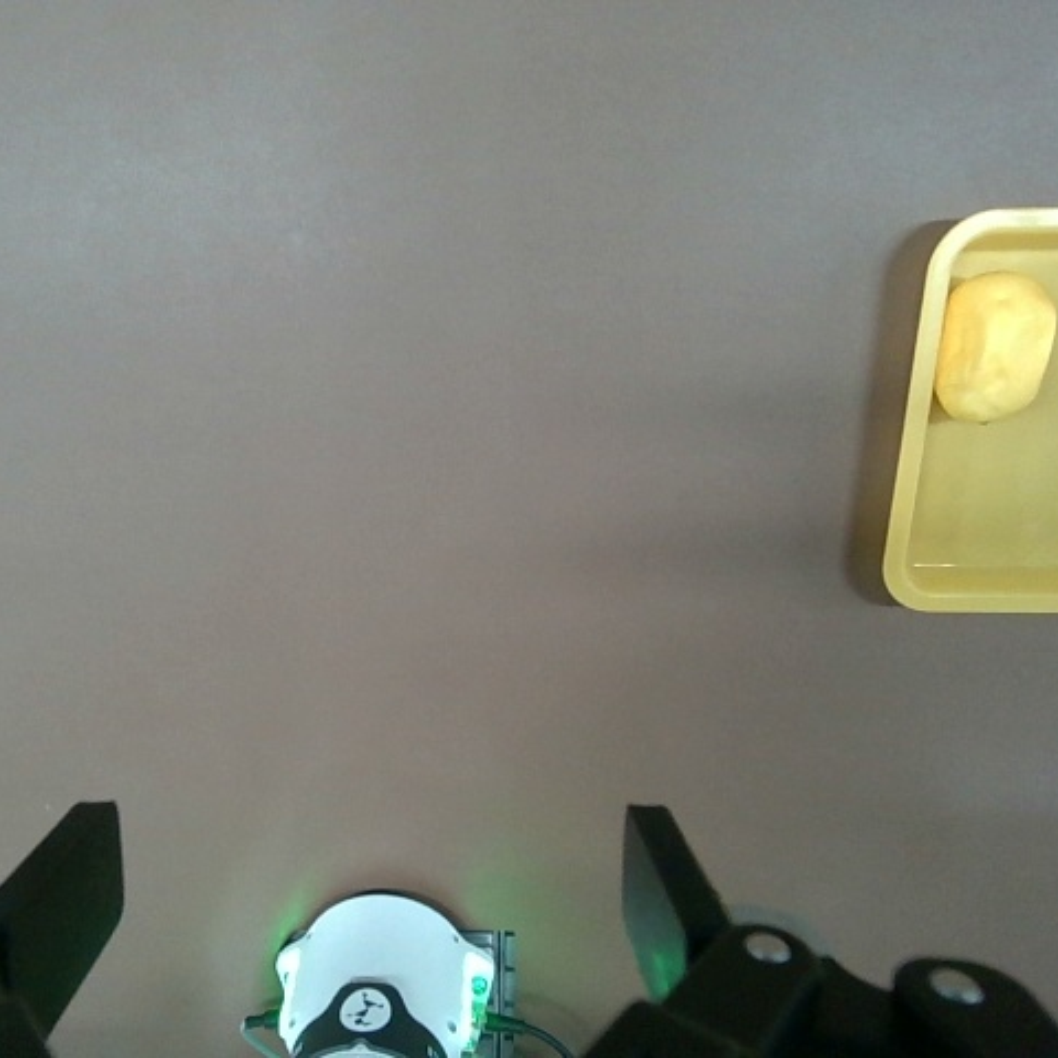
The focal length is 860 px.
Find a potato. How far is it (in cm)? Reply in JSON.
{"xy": [995, 342], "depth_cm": 51.8}
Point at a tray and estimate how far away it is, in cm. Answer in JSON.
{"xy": [1019, 576], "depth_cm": 59.5}
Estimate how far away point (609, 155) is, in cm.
54.0
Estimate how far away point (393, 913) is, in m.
0.695
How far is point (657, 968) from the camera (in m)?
0.128
